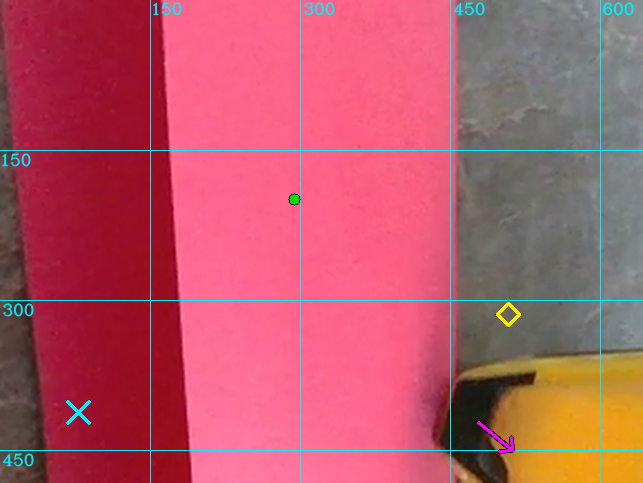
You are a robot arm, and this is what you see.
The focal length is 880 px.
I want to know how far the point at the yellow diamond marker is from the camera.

~0.195 metres

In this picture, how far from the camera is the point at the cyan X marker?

~0.095 metres

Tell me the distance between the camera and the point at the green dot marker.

~0.115 metres

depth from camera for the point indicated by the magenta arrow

~0.138 metres

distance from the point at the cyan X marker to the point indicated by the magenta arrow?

~0.072 metres

